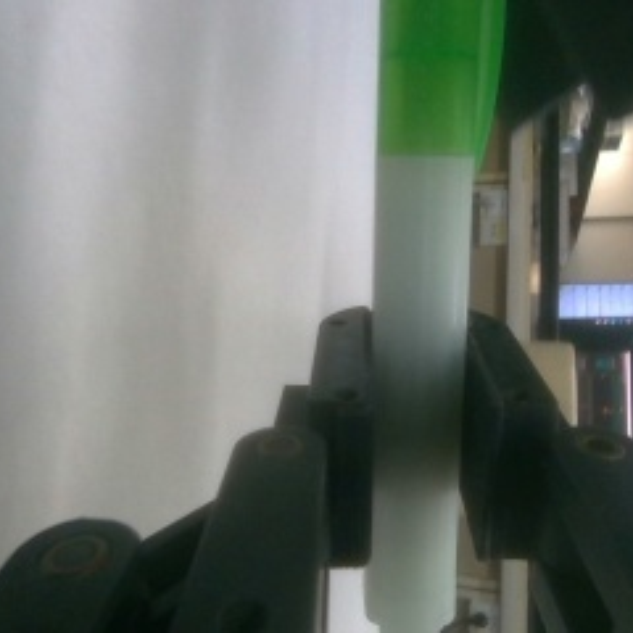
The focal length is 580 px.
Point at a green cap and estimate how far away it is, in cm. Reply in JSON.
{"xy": [439, 80], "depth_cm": 7.4}
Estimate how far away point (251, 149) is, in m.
0.20
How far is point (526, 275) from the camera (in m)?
1.58
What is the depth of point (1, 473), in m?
0.10
